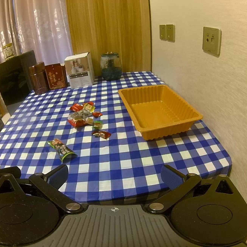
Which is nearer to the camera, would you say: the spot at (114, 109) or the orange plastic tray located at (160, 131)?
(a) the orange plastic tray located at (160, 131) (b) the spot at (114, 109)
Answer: a
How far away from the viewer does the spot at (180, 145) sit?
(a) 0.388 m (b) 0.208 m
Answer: a
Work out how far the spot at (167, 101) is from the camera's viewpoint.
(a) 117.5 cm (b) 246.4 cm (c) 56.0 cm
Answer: c
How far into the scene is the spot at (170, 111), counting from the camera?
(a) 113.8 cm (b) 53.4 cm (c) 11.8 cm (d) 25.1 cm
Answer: b
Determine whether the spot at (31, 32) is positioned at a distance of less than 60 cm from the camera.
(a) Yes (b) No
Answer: b
